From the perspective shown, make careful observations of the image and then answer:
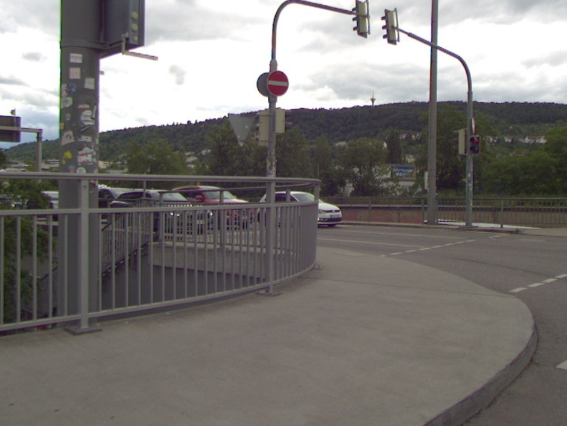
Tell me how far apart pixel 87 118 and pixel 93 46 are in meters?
0.64

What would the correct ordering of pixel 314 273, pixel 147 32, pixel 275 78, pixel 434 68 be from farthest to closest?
1. pixel 434 68
2. pixel 275 78
3. pixel 314 273
4. pixel 147 32

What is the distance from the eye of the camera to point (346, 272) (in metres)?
8.77

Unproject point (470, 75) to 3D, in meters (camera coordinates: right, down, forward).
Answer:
(6.63, -4.72, 21.13)

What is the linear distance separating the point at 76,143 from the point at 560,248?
13.9m

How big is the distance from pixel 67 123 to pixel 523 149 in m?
68.7

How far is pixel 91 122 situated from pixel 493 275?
7.66m

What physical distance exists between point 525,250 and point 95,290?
11.7 m

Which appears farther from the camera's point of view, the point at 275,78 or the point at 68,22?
the point at 275,78

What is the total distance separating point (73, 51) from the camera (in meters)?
5.27

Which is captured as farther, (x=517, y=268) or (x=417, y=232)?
(x=417, y=232)

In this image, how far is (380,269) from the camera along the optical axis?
924cm

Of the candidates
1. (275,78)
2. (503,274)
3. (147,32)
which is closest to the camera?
(147,32)

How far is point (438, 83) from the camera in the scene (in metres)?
22.5

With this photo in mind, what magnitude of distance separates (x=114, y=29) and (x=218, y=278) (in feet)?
28.5

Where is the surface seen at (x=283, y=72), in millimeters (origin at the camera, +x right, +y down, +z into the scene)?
(-16, -3234, 14130)

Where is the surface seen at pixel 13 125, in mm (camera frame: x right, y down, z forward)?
(-21084, -6509, 46118)

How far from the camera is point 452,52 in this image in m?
20.2

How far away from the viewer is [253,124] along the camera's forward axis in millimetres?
14400

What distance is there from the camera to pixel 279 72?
14.1 m

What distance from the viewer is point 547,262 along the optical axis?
12.0 metres

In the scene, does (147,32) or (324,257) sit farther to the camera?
(324,257)

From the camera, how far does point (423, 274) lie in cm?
904
